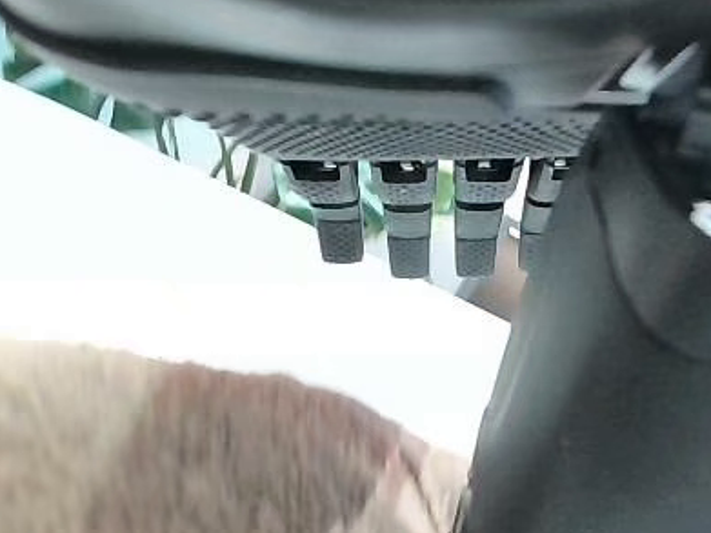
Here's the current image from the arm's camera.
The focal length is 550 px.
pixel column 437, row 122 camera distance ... 73 mm.
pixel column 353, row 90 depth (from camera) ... 63 mm.
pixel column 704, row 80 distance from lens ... 48 mm.
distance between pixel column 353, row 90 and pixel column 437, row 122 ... 15 mm.
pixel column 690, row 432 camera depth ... 51 mm.
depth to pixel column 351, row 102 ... 67 mm.
